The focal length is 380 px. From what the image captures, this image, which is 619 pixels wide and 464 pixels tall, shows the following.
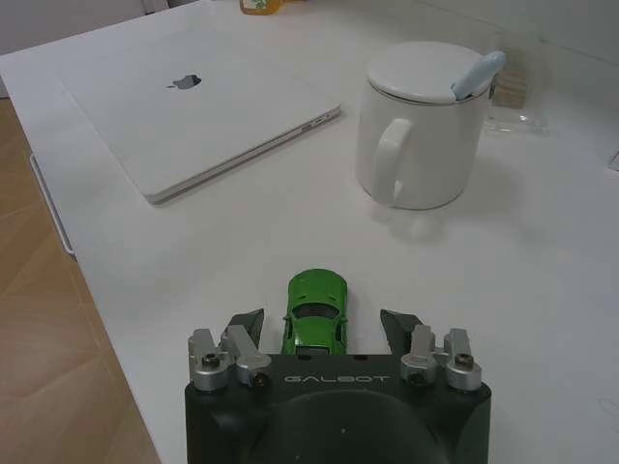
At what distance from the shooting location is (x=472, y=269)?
0.261 m

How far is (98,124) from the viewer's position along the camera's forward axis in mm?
389

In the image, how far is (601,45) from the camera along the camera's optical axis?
0.432m

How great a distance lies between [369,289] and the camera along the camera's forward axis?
25.5 cm

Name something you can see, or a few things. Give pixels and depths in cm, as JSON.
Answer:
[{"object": "white mug", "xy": [418, 127], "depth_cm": 24.4}, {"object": "green toy car", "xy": [316, 309], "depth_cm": 22.6}, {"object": "table", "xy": [503, 291], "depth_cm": 24.8}]

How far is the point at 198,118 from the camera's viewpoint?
0.382 meters

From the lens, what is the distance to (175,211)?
0.313 m

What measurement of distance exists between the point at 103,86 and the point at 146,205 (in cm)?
21.7

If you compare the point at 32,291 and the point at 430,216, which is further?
the point at 32,291

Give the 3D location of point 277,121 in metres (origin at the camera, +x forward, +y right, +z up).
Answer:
(0.371, -0.027, 0.112)

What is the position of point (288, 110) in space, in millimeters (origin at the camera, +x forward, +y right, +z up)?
(383, -16, 126)

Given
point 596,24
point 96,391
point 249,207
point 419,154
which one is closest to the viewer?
point 419,154

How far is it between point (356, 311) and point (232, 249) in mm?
102

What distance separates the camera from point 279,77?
428 mm

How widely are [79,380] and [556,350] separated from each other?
1.161 m

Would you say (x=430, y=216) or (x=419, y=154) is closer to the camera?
(x=419, y=154)

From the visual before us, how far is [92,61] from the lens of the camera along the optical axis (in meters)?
0.491

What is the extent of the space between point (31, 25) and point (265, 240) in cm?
238.8
